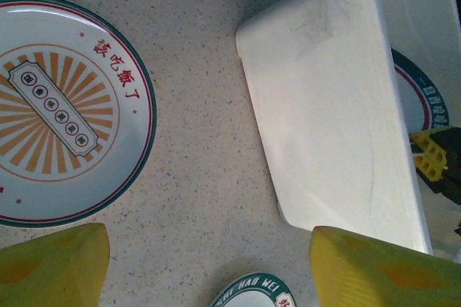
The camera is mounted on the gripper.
Someone sees this photo reflected in a mirror. Which half, right or left, should they look at to find the part of the white plastic bin @ (324, 81)? -> left
Rotate the picture 90 degrees anticlockwise: which edge, bottom or top, is the white plastic bin @ (324, 81) now closer to? -> top
